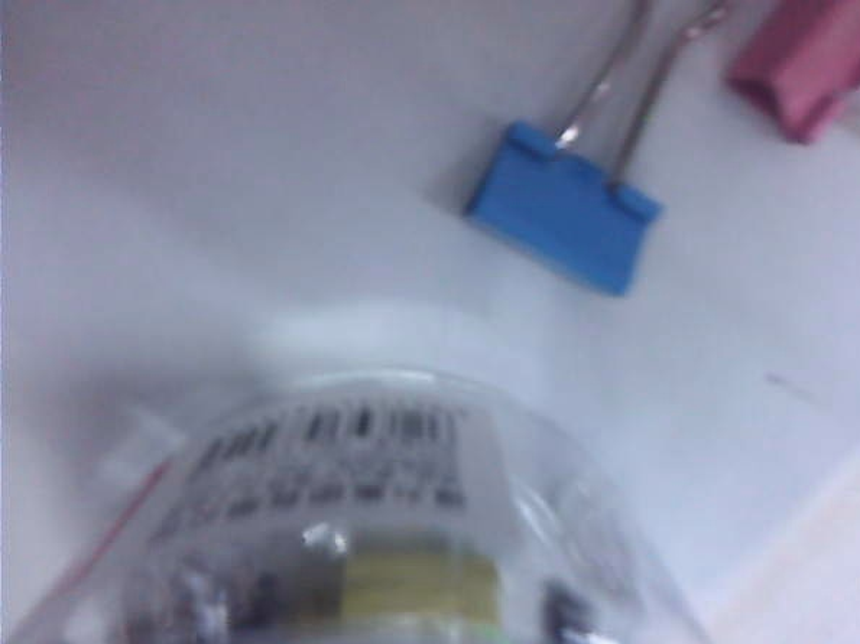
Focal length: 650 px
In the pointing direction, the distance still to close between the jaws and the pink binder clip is 34 mm.
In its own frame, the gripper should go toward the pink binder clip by 55 mm right and 71 mm up.
